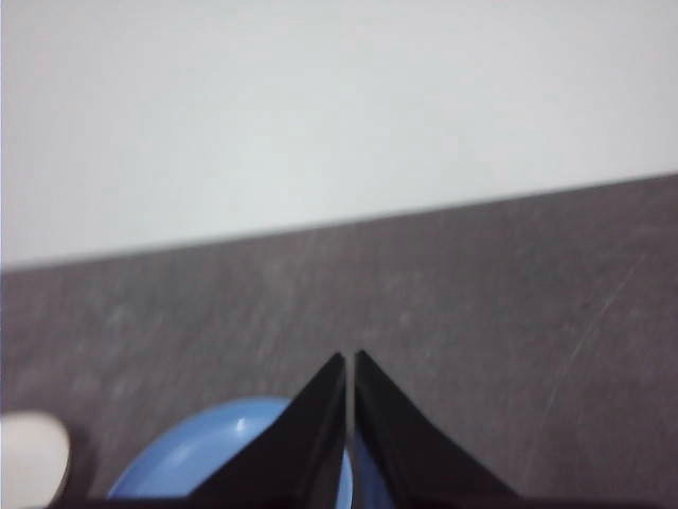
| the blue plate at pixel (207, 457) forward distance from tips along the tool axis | 9 inches |
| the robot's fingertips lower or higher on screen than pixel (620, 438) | higher |
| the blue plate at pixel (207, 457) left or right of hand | left |
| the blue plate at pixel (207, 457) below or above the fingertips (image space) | below |
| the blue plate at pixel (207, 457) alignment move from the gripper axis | 5 inches to the left / 10 inches down |
